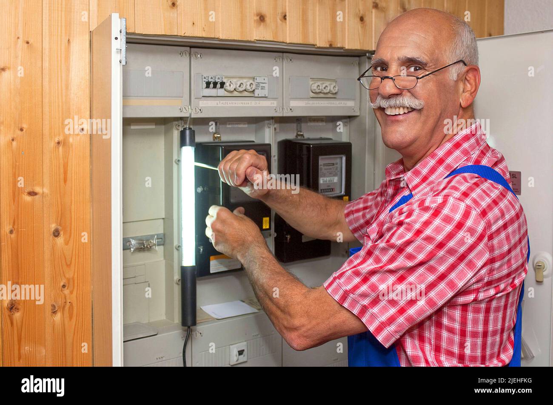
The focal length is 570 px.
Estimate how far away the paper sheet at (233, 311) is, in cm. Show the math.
Edge pixels: (200, 307), (258, 311)
Real size ≈ 25.0 cm
Size in the image = √((258 - 200)² + (311 - 307)²) = 58 px
Depth = focal length · real size / size in the image = 570 · 25.0 / 58 = 245.7 cm
